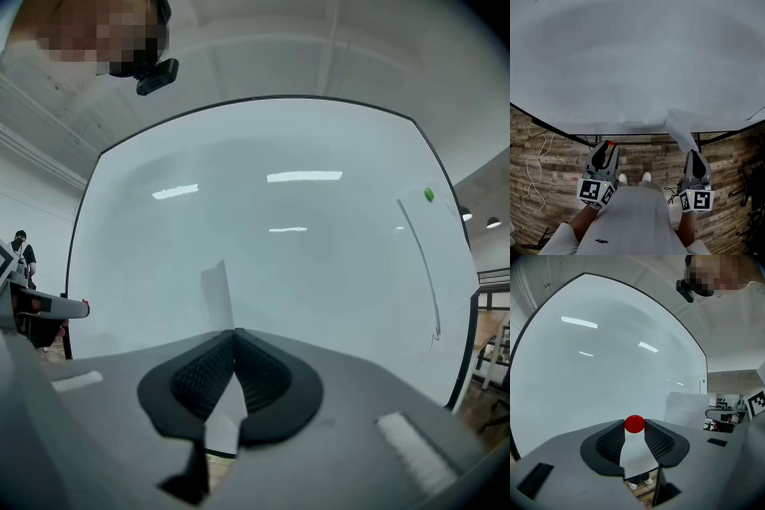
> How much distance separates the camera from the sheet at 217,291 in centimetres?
22.6 cm
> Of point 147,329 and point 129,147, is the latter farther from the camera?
yes
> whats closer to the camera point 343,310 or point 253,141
point 343,310
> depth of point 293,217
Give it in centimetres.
23.7 cm
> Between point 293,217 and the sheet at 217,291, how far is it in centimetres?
16.8 cm
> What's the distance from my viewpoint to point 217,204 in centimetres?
25.1 cm
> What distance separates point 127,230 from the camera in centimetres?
26.2 cm
